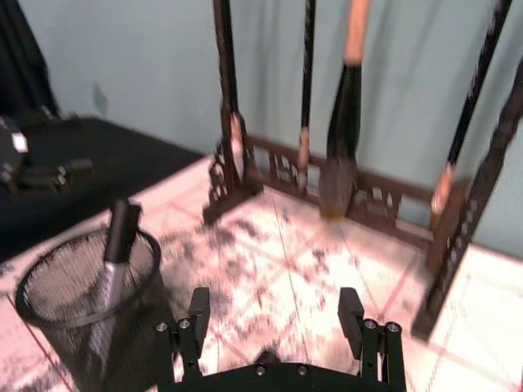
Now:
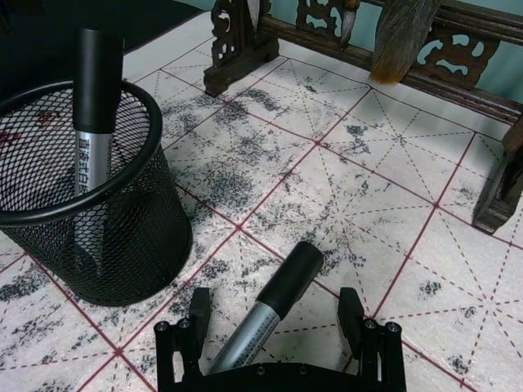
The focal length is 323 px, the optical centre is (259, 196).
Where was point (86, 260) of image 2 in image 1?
[95, 362]
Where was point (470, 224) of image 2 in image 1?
[409, 332]
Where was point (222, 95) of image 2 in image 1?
[216, 224]
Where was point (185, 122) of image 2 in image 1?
[184, 246]
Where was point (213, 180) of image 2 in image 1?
hidden
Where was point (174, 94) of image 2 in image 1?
[178, 222]
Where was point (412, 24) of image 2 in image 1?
[338, 186]
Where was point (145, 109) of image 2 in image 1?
[150, 246]
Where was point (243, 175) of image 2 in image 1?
[226, 290]
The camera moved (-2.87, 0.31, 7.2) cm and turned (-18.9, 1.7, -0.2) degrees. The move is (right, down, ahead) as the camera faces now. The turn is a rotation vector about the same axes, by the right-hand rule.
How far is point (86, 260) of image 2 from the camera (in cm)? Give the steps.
Match in image 1: (95, 362)
Lens distortion: small
Without the rotation = (95, 362) rotated by (18.9, -1.7, 0.2) degrees = (100, 244)
Shift in y = 244 - 260 = -16 px
Pixels from centre = 244 - 196 = 48 px
Depth = (focal length · move down - pixels from centre · move ahead) / shift = (323 · 0.31 - 48 · 7.2) / (-16) = (100.13 - 345.6) / (-16) = -245.47 / (-16) = 15.3 cm
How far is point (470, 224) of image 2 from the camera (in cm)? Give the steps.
Match in image 1: (409, 332)
Lens distortion: small
Without the rotation = (409, 332) rotated by (18.9, -1.7, 0.2) degrees = (386, 218)
Shift in x = 386 - 470 = -84 px
Pixels from centre = 386 - 259 = 127 px
Depth = (focal length · move right - pixels from centre · move ahead) / shift = (323 · (-2.87) - 127 · 7.2) / (-84) = (-927.01 - 914.4) / (-84) = -1841.41 / (-84) = 21.9 cm
